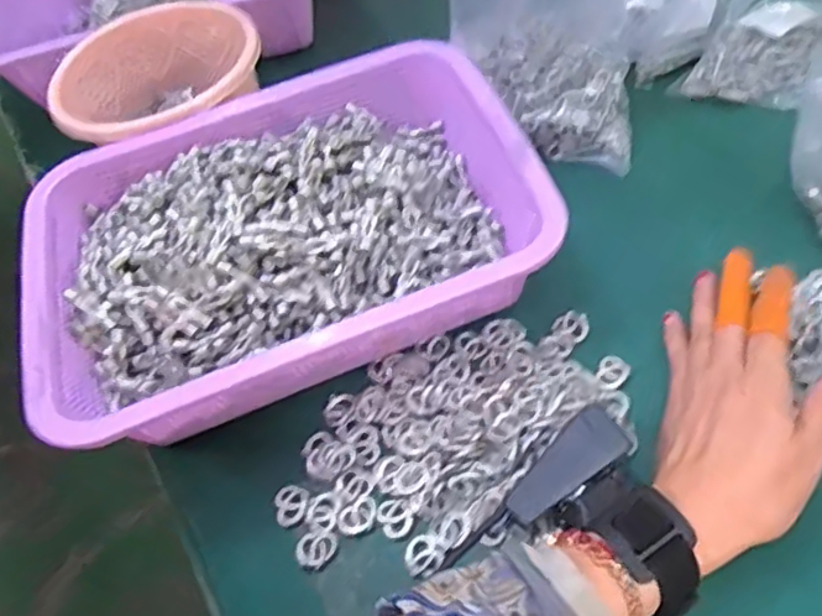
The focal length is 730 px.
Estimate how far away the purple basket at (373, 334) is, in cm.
46.1
